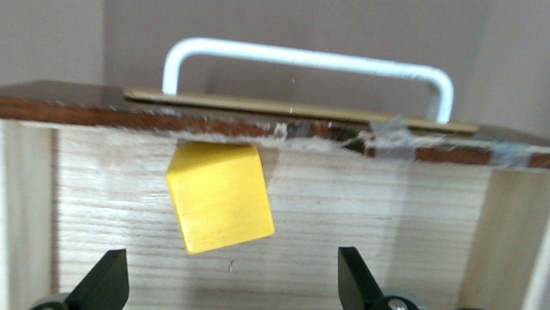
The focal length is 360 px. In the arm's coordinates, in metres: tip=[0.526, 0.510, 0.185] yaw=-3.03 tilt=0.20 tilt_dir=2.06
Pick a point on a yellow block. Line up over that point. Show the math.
Yellow block: at (222, 196)
Going straight down, the gripper lands at: (231, 222)
Error right in the picture ≈ -0.004 m
Error up in the picture ≈ 0.016 m
Picture right, in the arm's axes = (cos(yaw), sin(yaw)) = (cos(-3.03), sin(-3.03)) = (-0.994, -0.111)
Picture up, in the arm's axes = (-sin(yaw), cos(yaw)) = (0.111, -0.994)
Move = error right × picture right + error up × picture up = -0.004 × (-0.994, -0.111) + 0.016 × (0.111, -0.994) = (0.006, -0.015) m
Target = tip + move = (0.526, 0.510) + (0.006, -0.015) = (0.532, 0.495) m
Distance to move = √(0.006² + (-0.015)²) = 0.016 m
Lined up to begin with (within 0.02 m)? 0.016 < 0.02, so yes
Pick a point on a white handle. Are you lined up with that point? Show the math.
White handle: at (311, 59)
Going straight down, the gripper lands at: (231, 222)
Error right in the picture ≈ 0.045 m
Error up in the picture ≈ 0.081 m
Picture right, in the arm's axes = (cos(yaw), sin(yaw)) = (cos(-3.03), sin(-3.03)) = (-0.994, -0.111)
Picture up, in the arm's axes = (-sin(yaw), cos(yaw)) = (0.111, -0.994)
Move = error right × picture right + error up × picture up = 0.045 × (-0.994, -0.111) + 0.081 × (0.111, -0.994) = (-0.036, -0.086) m
Target = tip + move = (0.526, 0.510) + (-0.036, -0.086) = (0.490, 0.424) m
Distance to move = √((-0.036)² + (-0.086)²) = 0.093 m
Lined up (within 0.02 m)? 0.093 ≥ 0.02, so no
